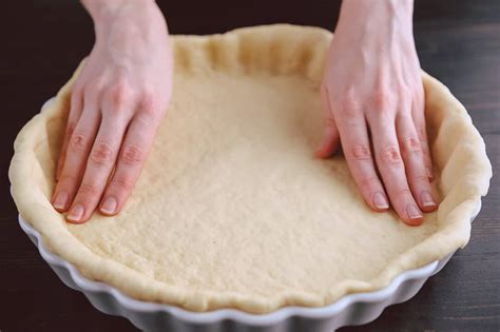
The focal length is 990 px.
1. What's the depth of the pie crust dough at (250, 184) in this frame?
approximately 62.0 cm
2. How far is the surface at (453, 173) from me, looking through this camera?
approximately 60.0 cm
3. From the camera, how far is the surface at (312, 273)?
approximately 55.5 cm
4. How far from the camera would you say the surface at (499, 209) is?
approximately 62.6 cm
